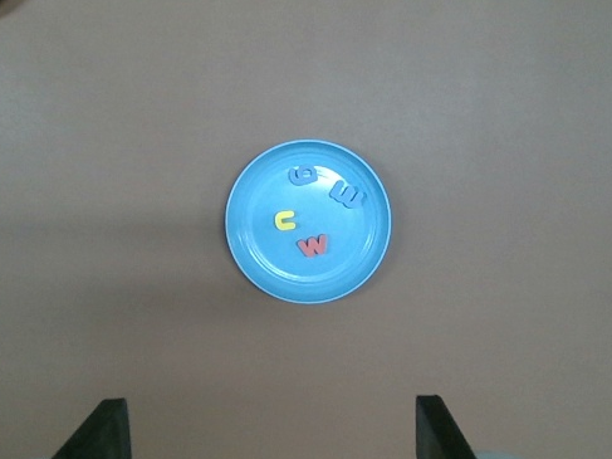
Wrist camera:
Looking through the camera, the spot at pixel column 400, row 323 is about 0.618 meters away.
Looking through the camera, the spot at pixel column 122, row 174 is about 0.596 meters away.
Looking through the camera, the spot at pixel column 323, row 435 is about 0.637 meters away.
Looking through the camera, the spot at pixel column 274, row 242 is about 0.600 meters away.
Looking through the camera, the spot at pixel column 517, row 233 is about 0.603 meters away.
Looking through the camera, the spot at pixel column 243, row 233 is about 0.592 meters away.
